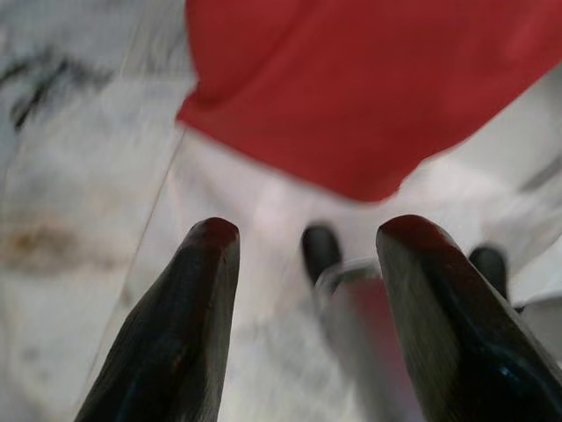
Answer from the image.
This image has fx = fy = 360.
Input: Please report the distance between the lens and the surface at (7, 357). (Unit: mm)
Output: 663 mm.
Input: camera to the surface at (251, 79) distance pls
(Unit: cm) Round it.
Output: 35 cm.
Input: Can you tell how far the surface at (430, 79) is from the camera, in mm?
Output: 300 mm.
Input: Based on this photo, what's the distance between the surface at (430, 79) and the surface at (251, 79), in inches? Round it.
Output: 7 in.
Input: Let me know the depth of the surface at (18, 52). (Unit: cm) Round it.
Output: 60 cm.
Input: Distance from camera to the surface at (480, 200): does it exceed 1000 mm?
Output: No.
